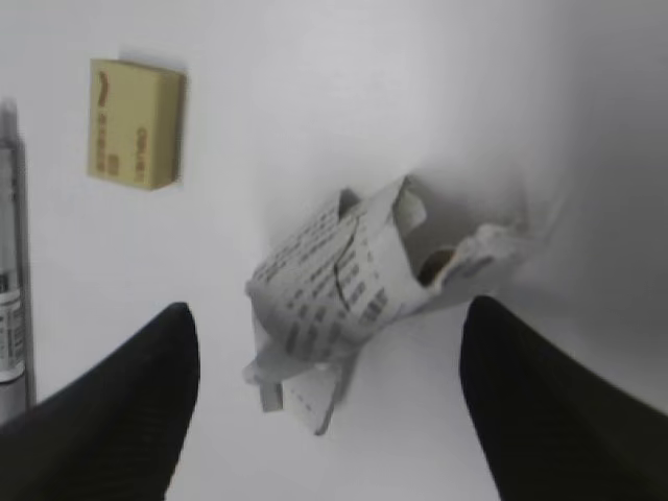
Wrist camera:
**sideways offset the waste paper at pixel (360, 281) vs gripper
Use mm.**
right 6 millimeters

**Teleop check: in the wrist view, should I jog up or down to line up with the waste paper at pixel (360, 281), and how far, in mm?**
up 22 millimeters

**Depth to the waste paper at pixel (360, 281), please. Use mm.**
approx. 102 millimeters

